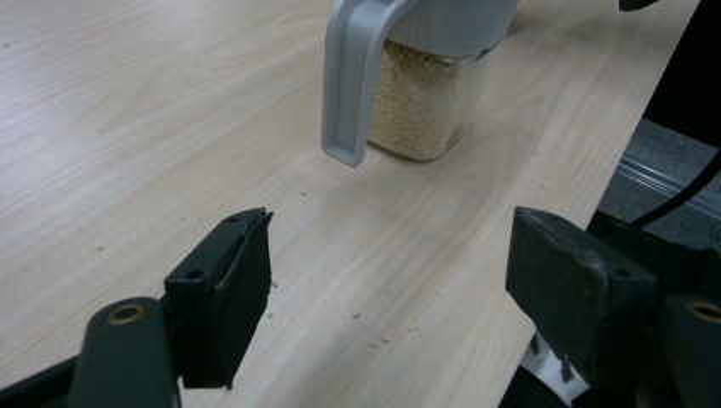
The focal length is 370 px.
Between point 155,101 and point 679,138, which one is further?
point 679,138

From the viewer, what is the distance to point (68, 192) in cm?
18.2

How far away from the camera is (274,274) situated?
6.43 inches

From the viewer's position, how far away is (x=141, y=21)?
0.936ft

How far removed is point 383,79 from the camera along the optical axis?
0.18 meters

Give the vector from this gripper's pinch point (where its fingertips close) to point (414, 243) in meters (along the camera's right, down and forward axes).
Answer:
(0.016, 0.013, 0.064)

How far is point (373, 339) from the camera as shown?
0.15 metres

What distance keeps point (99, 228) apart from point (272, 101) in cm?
12.0

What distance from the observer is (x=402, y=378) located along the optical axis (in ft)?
0.46

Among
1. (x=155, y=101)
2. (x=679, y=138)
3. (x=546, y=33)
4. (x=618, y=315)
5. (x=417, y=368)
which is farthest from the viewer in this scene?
(x=679, y=138)

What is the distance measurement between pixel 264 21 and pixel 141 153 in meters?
0.16

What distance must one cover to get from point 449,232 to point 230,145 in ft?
0.43

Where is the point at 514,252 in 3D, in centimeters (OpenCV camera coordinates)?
(4.0, 1.3, 9.4)

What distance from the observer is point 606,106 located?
10.09 inches

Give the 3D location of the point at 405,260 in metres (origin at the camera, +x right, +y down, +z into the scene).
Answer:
(0.022, 0.027, 0.170)

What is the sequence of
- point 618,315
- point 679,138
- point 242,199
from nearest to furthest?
point 618,315 < point 242,199 < point 679,138

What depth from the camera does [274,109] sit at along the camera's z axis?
0.23 metres

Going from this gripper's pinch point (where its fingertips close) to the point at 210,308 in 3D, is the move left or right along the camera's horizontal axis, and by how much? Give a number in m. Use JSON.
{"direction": "left", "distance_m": 0.038}

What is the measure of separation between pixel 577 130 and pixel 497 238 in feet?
0.37

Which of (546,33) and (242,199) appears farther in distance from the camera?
(546,33)

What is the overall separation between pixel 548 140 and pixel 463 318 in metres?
0.14

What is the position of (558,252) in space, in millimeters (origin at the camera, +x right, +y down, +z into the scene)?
(42, 10, 77)

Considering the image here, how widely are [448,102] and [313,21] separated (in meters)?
0.18

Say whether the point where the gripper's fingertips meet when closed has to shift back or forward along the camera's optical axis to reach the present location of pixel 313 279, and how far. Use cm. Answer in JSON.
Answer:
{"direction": "forward", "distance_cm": 5.0}

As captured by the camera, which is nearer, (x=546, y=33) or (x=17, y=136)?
(x=17, y=136)

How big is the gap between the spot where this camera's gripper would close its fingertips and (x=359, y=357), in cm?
6.3

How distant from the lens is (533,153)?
8.67 inches
